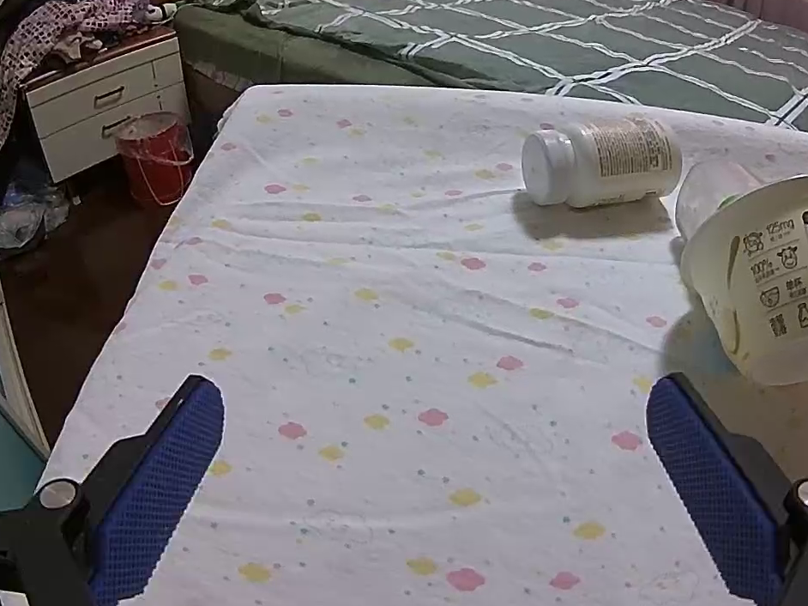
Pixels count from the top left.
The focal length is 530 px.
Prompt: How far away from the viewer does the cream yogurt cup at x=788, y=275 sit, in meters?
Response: 0.149 m or so.

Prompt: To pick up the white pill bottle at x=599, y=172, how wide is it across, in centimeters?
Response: roughly 4.3 cm

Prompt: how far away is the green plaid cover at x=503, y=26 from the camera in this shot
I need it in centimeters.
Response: 127.8 cm.

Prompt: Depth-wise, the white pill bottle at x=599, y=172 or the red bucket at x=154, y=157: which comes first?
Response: The white pill bottle.

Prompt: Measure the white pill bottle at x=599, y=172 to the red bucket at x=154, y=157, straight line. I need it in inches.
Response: Best guess: 63.5 in.

